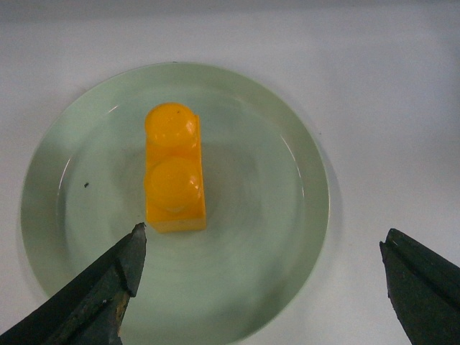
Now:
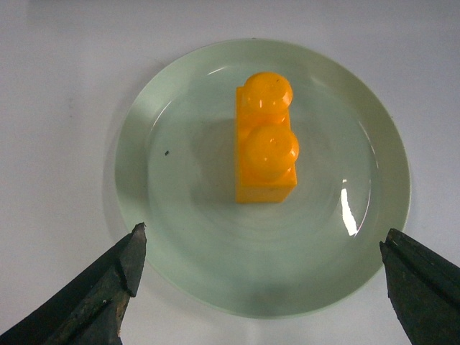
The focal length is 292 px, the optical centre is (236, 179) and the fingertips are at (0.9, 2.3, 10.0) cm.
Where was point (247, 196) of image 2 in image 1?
[163, 228]
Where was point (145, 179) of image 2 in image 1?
[61, 214]
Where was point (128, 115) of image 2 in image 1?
[40, 148]
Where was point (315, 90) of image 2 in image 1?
[242, 111]
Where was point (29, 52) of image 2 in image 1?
out of view
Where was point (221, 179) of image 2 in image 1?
[143, 209]
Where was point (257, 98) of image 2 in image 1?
[158, 131]
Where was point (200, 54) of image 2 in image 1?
[119, 80]
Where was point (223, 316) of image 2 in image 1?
out of view
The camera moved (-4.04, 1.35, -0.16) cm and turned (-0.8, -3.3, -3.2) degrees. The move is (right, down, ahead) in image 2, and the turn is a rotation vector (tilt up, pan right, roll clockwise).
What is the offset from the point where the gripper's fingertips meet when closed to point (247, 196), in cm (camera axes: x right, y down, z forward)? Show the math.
In image 1: (163, 228)
Lens distortion: small
With the camera's turn undone = (163, 228) rotated by (0.8, 3.3, 3.2) degrees = (178, 220)
Parallax in x = 178 − 247 = -69 px
Pixels from centre = 178 − 236 = -58 px
Depth = (focal length × move right − pixels from centre × move ahead) ÷ parallax = (292 × (-4.04) − (-58) × (-0.16)) ÷ (-69) = (-1179.68 − 9.28) ÷ (-69) = -1188.96 ÷ (-69) = 17.2 cm
Right of the camera = (x − centre x) × depth ÷ focal length = (247 − 236) × 17.2 ÷ 292 = 0.6 cm
Down from the camera = (y − centre y) × depth ÷ focal length = (196 − 179) × 17.2 ÷ 292 = 1.0 cm
Offset = (right, down, depth) − fingertips = (0.6, 1.0, 17.2) − (0.9, 2.3, 10.0) = (-0.3, -1.3, 7.2) cm
If I closed now, would that point be between the fingertips? no
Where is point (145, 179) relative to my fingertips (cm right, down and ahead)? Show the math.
In image 1: (61, 214)
Lens distortion: small
With the camera's turn undone = (61, 214) rotated by (0.8, 3.3, 3.2) degrees = (82, 200)
Parallax in x = 82 − 145 = -63 px
Pixels from centre = 82 − 236 = -154 px
Depth = (focal length × move right − pixels from centre × move ahead) ÷ parallax = (292 × (-4.04) − (-154) × (-0.16)) ÷ (-63) = (-1179.68 − 24.64) ÷ (-63) = -1204.32 ÷ (-63) = 19.1 cm
Right of the camera = (x − centre x) × depth ÷ focal length = (145 − 236) × 19.1 ÷ 292 = -6.0 cm
Down from the camera = (y − centre y) × depth ÷ focal length = (179 − 179) × 19.1 ÷ 292 = 0.0 cm
Offset = (right, down, depth) − fingertips = (-6.0, 0.0, 19.1) − (0.9, 2.3, 10.0) = (-6.9, -2.3, 9.1) cm
If I closed now, would that point be between the fingertips? no
